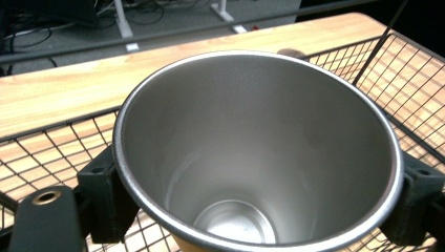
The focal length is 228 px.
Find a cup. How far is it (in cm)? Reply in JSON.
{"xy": [257, 152], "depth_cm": 12.2}
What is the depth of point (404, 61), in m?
0.36
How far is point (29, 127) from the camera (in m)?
0.21
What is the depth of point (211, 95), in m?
0.10
